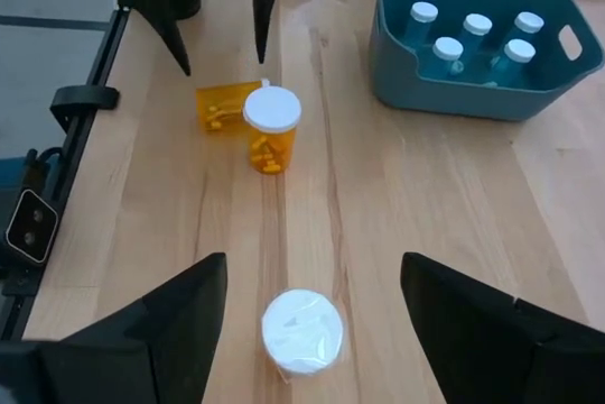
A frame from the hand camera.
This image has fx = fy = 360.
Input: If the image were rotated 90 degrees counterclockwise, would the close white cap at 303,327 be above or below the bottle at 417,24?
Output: below
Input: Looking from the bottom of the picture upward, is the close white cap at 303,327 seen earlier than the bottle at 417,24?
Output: yes
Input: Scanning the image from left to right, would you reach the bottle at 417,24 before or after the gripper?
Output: after
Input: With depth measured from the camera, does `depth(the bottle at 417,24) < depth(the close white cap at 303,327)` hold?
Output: no
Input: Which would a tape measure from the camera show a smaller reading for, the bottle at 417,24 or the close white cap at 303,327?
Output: the close white cap
